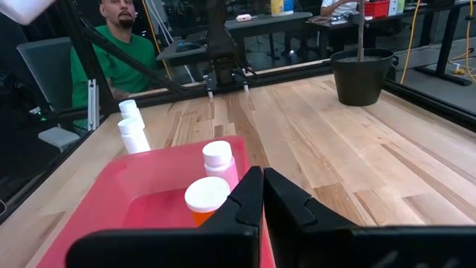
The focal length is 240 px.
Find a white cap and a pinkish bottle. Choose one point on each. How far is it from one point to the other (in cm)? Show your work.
White cap: pixel (207, 193), depth ≈ 24.1 cm
Pinkish bottle: pixel (220, 164), depth ≈ 30.4 cm
Offset across the image ≈ 2.2 cm
Depth offset = 30.4 - 24.1 = 6.3 cm
Straight-line distance = √(offset across the image² + depth offset²) = √(2.2² + 6.3²) = 6.7 cm
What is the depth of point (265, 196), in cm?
8.5
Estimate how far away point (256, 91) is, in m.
0.717
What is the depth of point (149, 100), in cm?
75.9
